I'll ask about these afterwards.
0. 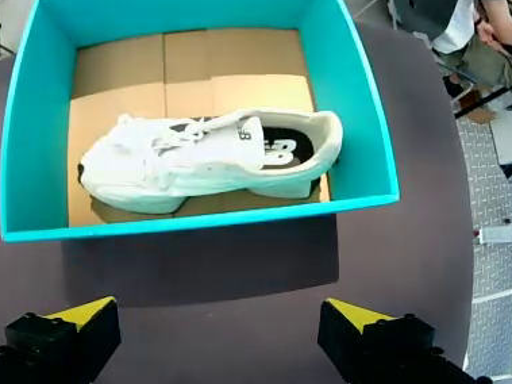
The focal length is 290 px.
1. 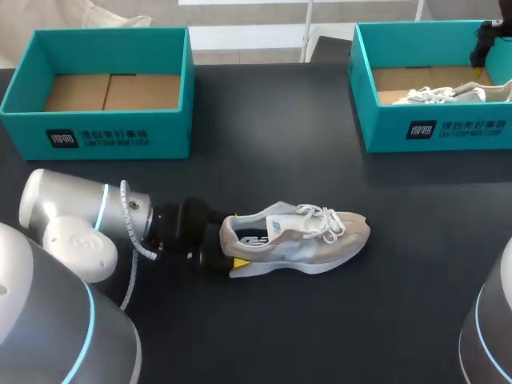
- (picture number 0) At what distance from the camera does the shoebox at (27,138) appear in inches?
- Around 8.9 inches.
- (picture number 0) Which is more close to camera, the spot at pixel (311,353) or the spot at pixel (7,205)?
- The spot at pixel (7,205).
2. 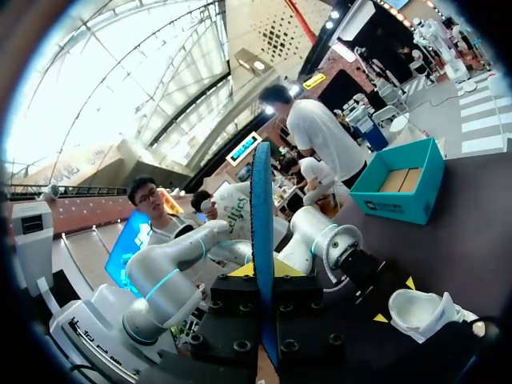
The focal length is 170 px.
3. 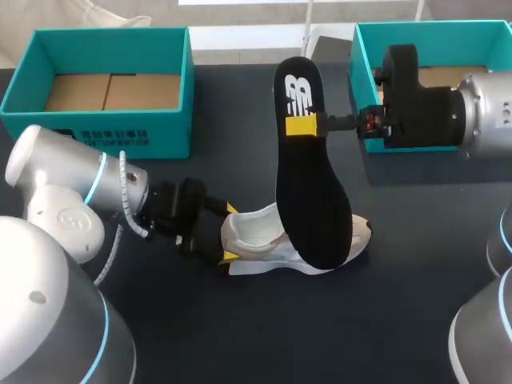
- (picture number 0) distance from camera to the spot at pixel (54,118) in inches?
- Around 11.4 inches.
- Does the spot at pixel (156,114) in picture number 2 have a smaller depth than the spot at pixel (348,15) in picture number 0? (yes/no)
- No.
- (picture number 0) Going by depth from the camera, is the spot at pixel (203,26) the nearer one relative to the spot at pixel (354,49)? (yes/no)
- No.
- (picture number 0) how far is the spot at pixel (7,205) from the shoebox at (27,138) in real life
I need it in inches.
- Around 3.2 inches.
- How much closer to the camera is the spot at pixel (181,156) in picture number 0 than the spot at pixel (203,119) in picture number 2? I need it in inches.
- 232.9 inches.
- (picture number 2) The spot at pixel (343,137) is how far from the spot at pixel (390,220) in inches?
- Around 30.5 inches.
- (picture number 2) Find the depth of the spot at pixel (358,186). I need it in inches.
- Around 27.7 inches.
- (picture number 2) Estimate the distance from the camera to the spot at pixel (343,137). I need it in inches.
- Around 43.0 inches.
